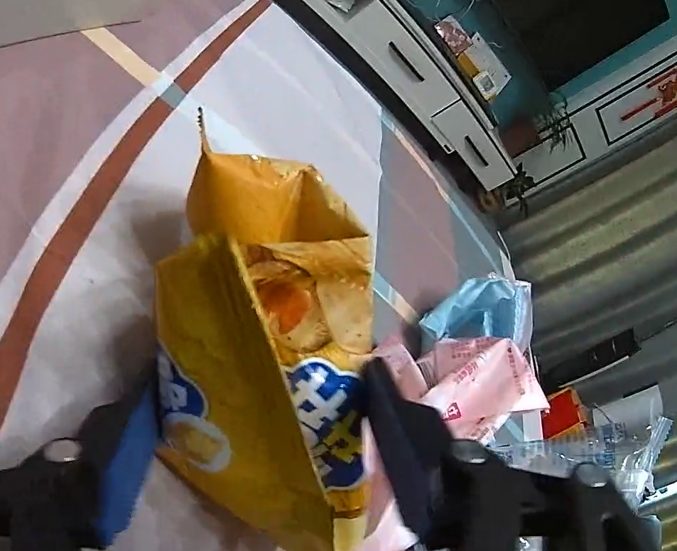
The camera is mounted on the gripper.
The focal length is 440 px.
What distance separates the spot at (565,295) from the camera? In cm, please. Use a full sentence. The camera is separated from the spot at (565,295) by 235.2 cm.
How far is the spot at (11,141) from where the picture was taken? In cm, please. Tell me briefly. The spot at (11,141) sits 10.8 cm from the camera.
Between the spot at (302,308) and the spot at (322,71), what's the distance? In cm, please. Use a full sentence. The direct distance between the spot at (302,308) and the spot at (322,71) works out to 28.3 cm.
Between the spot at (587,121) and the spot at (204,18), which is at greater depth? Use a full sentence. Between the spot at (587,121) and the spot at (204,18), the greater distance from the camera belongs to the spot at (587,121).
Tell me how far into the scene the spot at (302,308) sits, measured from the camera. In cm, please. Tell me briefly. The depth of the spot at (302,308) is 10.7 cm.
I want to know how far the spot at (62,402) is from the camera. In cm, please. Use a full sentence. The z-distance from the camera to the spot at (62,402) is 9.7 cm.
